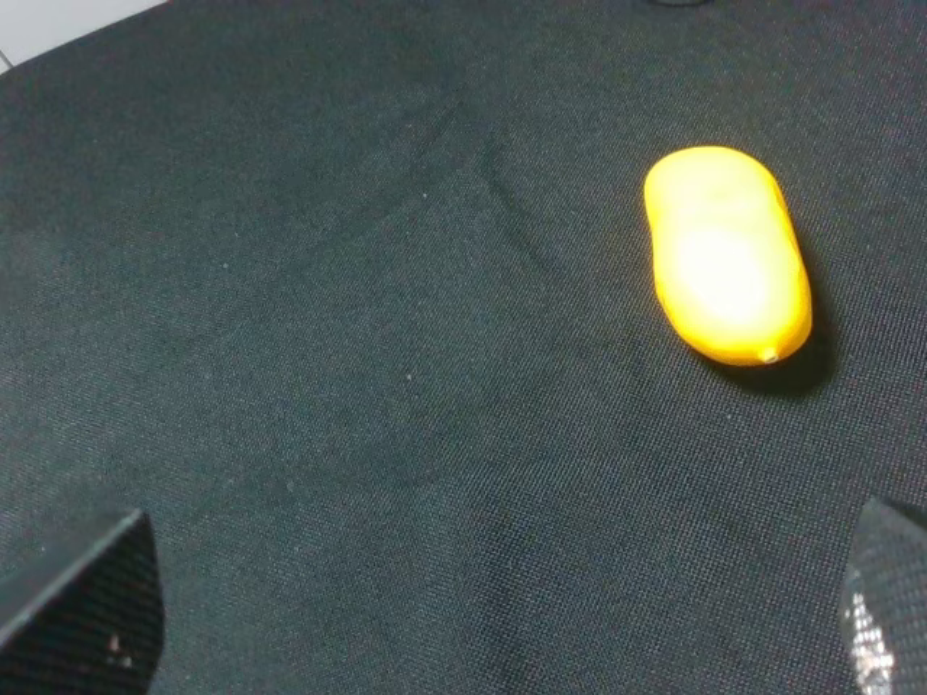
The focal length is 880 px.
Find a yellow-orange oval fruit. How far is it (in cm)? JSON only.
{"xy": [726, 254], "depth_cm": 36.4}
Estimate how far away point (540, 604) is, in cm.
34.9
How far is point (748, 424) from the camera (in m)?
0.373
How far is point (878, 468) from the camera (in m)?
0.354
